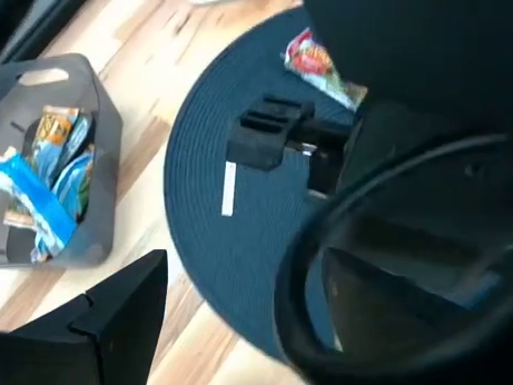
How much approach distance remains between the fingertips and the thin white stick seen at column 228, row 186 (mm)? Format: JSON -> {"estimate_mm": 237}
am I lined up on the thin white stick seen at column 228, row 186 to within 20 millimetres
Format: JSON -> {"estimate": false}
